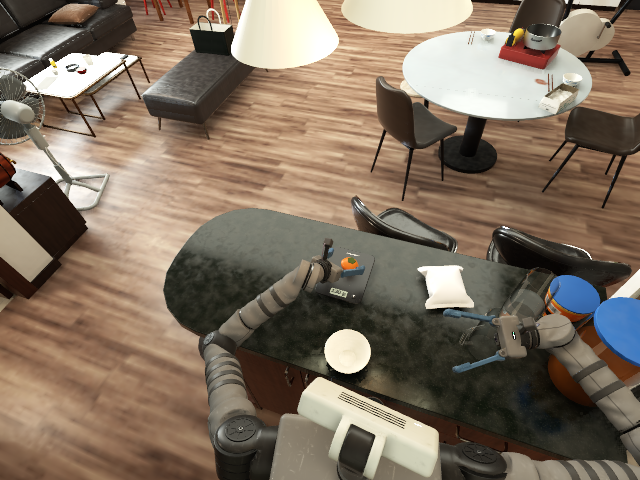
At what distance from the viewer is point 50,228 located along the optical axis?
2650 millimetres

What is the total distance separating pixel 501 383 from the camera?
112.7 centimetres

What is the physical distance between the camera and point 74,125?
153.38 inches

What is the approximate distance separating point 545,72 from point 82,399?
3.546m

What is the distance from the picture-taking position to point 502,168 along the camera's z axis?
3136 millimetres

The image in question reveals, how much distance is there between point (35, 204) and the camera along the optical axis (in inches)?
98.84

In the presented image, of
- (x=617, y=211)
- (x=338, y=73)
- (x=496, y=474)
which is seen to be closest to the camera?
(x=496, y=474)

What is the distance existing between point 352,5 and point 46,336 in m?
2.676

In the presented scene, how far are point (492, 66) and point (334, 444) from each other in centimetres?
289.5

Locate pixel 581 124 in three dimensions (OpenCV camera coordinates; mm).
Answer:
(1843, -814, 2682)

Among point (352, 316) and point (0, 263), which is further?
point (0, 263)

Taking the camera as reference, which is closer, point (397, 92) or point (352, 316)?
point (352, 316)

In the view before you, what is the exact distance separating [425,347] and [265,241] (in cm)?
72.1

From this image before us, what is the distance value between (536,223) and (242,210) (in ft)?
7.186

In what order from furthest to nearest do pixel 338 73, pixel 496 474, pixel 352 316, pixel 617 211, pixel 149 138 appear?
1. pixel 338 73
2. pixel 149 138
3. pixel 617 211
4. pixel 352 316
5. pixel 496 474

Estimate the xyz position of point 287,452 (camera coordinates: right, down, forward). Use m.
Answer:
(-0.062, 0.405, 0.726)

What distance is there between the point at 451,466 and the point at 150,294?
2.272m

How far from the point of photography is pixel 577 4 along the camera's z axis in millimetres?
5021

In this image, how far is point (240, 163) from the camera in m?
3.360

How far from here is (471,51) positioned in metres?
2.857

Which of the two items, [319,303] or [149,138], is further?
[149,138]

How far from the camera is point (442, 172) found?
9.886 feet

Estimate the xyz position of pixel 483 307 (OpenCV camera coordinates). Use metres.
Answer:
(0.554, 0.229, 1.289)
